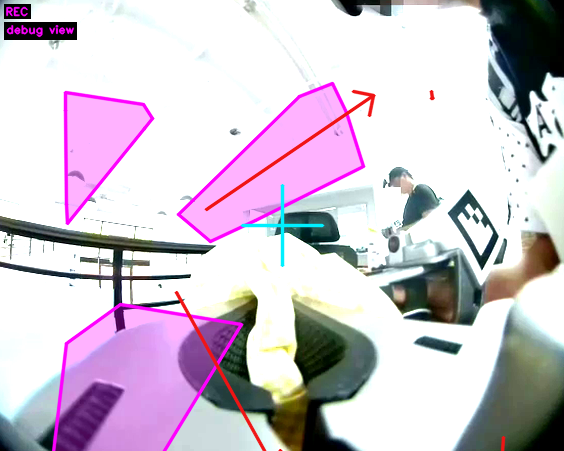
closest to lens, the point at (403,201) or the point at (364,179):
the point at (403,201)
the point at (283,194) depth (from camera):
3.70 m
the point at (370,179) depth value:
2.67 m
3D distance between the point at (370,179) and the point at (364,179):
0.10 m
